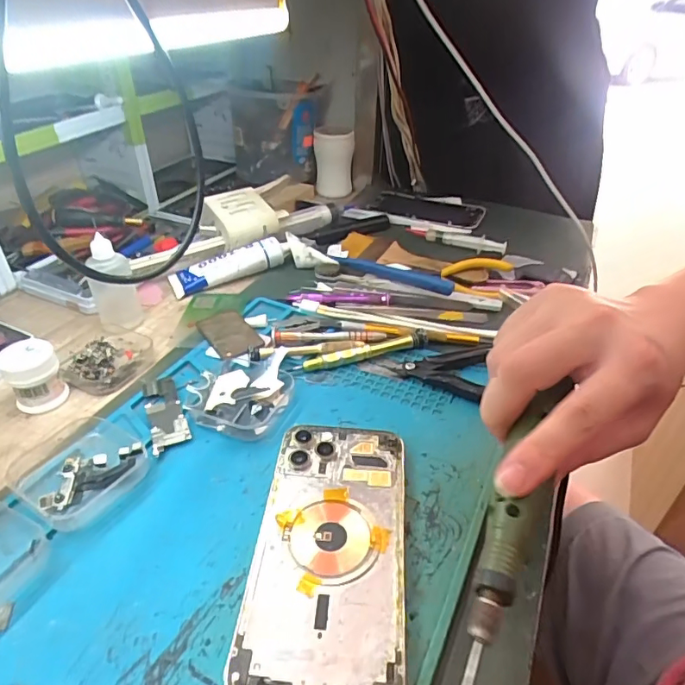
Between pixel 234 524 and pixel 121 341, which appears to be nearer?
pixel 234 524

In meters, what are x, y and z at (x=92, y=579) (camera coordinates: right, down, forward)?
(-0.127, 0.120, 0.257)

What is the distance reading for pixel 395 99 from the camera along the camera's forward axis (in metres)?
0.56

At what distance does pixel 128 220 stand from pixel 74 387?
0.827 ft

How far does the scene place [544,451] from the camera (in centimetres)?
21.3

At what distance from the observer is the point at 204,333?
422 millimetres

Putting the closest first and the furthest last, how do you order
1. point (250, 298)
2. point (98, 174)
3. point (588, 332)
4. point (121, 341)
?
point (588, 332), point (121, 341), point (250, 298), point (98, 174)

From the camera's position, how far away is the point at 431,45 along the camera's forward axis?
18.32 inches

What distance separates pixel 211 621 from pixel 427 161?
594 mm

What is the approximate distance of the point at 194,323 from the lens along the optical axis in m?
0.43

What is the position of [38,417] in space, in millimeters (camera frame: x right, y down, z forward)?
(-214, 53, 356)

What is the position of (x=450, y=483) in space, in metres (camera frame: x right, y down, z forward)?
(0.067, 0.087, 0.312)

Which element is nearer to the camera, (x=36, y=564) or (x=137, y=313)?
(x=36, y=564)

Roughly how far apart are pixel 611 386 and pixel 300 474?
177mm

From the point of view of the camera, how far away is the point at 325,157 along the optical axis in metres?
0.67

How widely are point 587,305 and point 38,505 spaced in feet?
1.04

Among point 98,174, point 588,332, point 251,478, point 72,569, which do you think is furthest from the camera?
point 98,174

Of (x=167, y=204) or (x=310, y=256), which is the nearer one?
(x=310, y=256)

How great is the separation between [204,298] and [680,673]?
465 mm

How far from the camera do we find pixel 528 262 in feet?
1.74

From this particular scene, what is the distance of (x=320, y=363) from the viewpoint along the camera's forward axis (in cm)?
39.2

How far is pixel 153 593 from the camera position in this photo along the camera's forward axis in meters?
0.25

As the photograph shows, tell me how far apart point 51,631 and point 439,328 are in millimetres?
333
